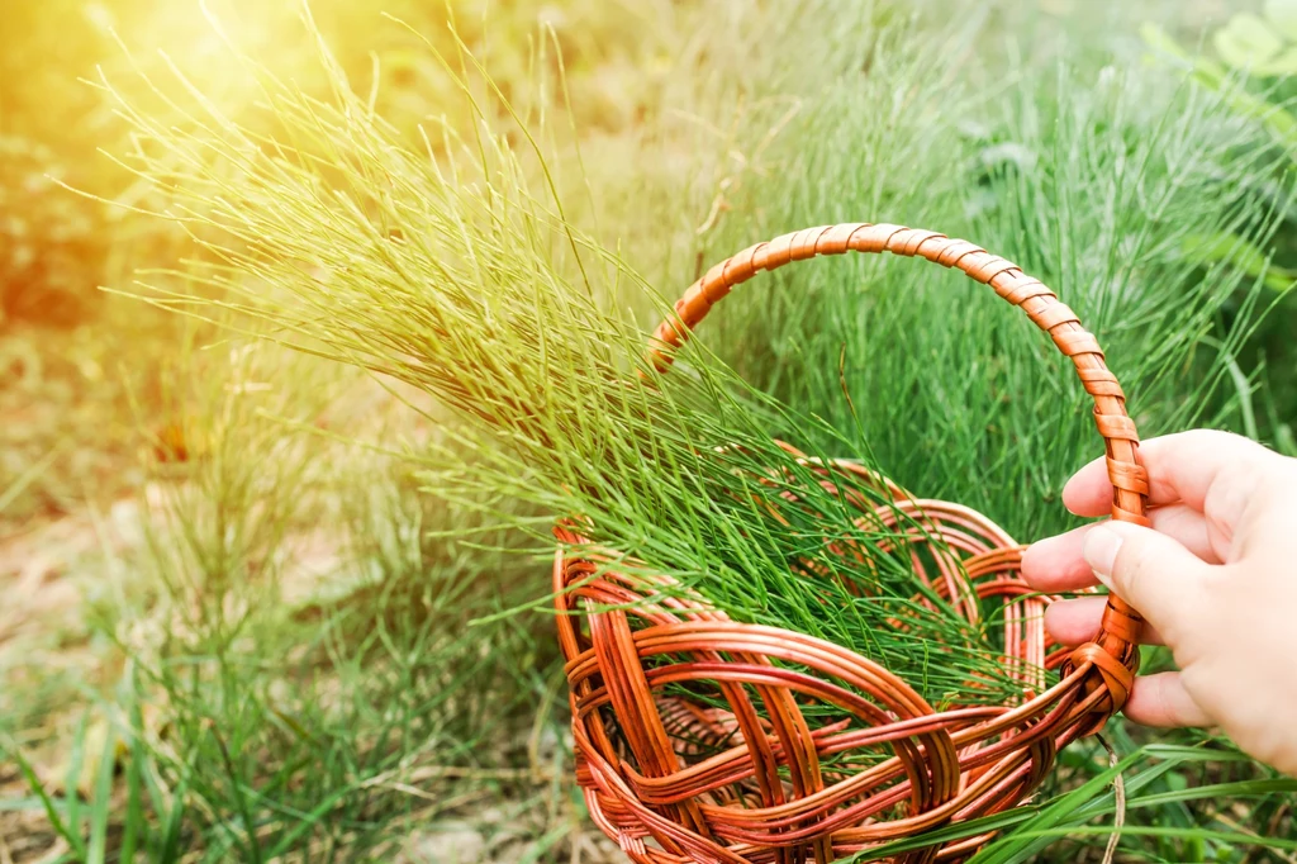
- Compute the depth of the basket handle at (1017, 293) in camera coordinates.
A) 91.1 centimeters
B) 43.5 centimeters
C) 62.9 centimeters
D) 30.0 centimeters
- B) 43.5 centimeters
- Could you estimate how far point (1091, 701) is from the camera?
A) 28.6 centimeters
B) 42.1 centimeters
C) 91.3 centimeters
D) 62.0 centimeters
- B) 42.1 centimeters
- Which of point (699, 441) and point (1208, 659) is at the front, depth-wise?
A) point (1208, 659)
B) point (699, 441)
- A) point (1208, 659)
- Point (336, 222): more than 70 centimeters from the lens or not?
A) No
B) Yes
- A) No
